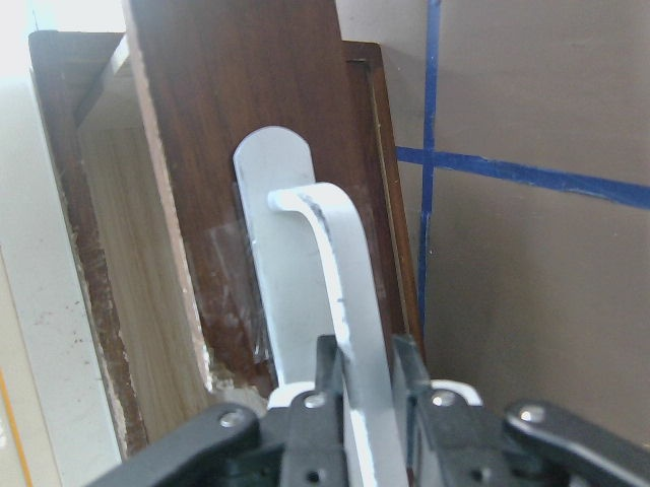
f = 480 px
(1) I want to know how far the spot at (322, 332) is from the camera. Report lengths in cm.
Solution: 16.5 centimetres
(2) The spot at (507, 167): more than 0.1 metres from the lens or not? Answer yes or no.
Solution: yes
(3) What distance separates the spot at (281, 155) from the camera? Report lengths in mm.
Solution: 163 millimetres
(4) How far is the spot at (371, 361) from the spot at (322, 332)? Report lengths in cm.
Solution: 2.9 centimetres
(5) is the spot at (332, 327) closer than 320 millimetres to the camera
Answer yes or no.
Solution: yes
